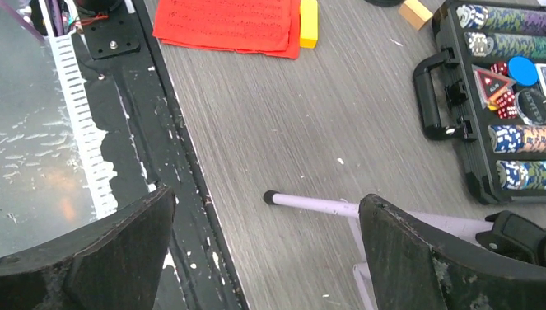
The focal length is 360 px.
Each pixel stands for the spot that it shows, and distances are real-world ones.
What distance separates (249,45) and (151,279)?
0.477 m

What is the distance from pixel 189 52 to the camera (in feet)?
1.765

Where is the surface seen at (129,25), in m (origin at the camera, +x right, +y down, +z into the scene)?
(-0.214, -0.194, 0.530)

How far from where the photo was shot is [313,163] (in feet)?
1.669

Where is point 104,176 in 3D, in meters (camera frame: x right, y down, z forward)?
(-0.219, 0.027, 0.460)

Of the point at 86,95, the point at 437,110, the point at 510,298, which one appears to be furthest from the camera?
the point at 437,110

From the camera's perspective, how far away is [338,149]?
1.710 feet

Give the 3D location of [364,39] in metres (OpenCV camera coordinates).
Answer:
(0.152, -0.192, 0.592)

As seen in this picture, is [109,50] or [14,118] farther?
[109,50]

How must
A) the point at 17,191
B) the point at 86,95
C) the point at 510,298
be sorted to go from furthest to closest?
the point at 86,95 > the point at 17,191 > the point at 510,298

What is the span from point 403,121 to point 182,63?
0.349m

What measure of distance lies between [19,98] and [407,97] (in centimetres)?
56.4

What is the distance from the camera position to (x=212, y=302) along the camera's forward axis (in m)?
0.431

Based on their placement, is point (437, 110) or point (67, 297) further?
point (437, 110)

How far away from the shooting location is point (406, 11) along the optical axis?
0.611 meters

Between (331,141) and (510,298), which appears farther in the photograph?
(331,141)

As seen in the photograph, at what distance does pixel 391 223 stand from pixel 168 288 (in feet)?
1.254

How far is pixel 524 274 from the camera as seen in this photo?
6.5 cm

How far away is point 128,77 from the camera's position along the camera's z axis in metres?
0.510

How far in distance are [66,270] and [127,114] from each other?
45.6cm

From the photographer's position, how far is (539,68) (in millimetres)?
546

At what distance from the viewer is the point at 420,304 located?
89mm

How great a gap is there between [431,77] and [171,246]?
47.9 cm
